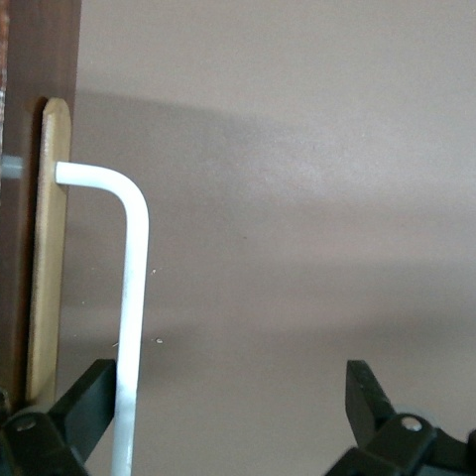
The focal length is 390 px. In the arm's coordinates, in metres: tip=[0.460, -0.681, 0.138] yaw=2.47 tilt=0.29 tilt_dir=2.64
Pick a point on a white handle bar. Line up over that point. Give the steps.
White handle bar: pixel (131, 297)
Spot straight below the gripper: (194, 314)
Gap right in the picture ≈ -0.040 m
Gap up in the picture ≈ 0.045 m
Picture right, in the arm's axes = (cos(yaw), sin(yaw)) = (cos(2.47), sin(2.47)) = (-0.783, 0.622)
Picture up, in the arm's axes = (-sin(yaw), cos(yaw)) = (-0.622, -0.783)
Move = gap right × picture right + gap up × picture up = -0.040 × (-0.783, 0.622) + 0.045 × (-0.622, -0.783) = (0.003, -0.060) m
Goal = tip + move = (0.460, -0.681) + (0.003, -0.060) = (0.463, -0.741) m
Distance to move = √(0.003² + (-0.060)²) = 0.060 m
Lined up before the move (within 0.02 m)? 0.060 ≥ 0.02, so no
